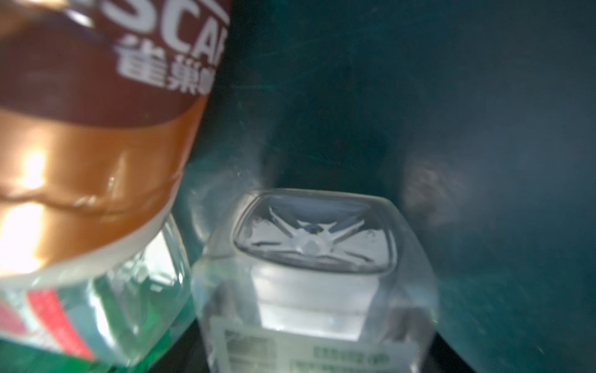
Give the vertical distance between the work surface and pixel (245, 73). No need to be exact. Measured up from the work surface, pixel (245, 73) is at 0 centimeters.
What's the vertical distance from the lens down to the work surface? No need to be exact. The lens's height over the work surface is 9 centimeters.
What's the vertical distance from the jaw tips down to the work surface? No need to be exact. The fingertips are 2 centimeters off the work surface.
